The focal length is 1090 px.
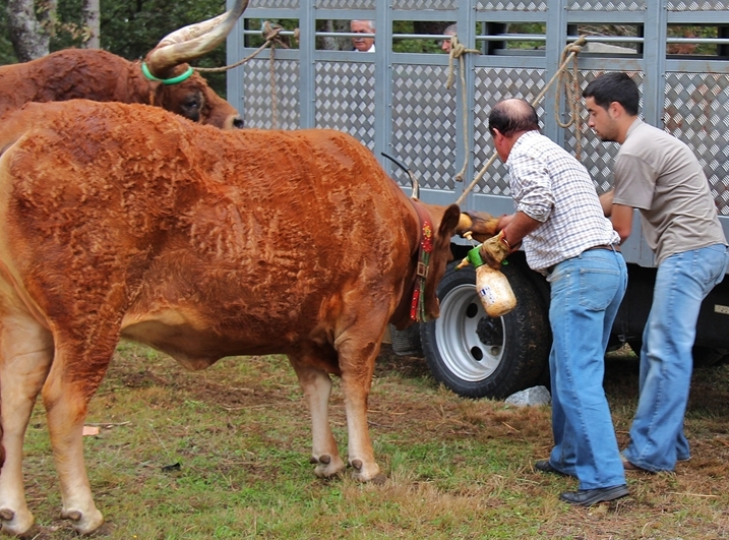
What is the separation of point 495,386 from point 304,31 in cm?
293

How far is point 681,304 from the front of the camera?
17.8 feet

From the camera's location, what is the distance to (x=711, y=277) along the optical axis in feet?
18.0

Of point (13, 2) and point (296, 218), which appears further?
point (13, 2)

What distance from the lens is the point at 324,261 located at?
524 centimetres

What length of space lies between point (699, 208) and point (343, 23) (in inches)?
150

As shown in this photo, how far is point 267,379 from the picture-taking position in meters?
7.75

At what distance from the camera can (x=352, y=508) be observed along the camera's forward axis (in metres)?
5.08

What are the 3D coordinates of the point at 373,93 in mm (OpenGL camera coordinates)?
(64, 1235, -7562)

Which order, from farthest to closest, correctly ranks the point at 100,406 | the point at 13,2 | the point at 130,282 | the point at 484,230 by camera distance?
the point at 13,2 > the point at 100,406 > the point at 484,230 > the point at 130,282

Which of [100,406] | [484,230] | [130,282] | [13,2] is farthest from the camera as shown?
[13,2]

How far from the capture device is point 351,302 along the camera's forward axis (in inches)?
213

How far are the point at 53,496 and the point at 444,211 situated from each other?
8.03 ft

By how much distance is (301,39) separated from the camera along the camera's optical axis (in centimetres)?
790

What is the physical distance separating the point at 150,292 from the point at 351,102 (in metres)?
3.35

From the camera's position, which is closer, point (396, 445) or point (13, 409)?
point (13, 409)

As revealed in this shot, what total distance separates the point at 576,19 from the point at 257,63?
8.98 feet

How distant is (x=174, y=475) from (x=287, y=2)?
388 centimetres

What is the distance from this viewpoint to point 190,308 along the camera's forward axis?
4841mm

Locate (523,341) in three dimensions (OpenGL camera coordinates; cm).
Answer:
(101, -45, -695)

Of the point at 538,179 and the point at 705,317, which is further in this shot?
the point at 705,317

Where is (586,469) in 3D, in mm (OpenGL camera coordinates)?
(1051, -945, -5165)

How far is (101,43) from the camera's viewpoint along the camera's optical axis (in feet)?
52.0
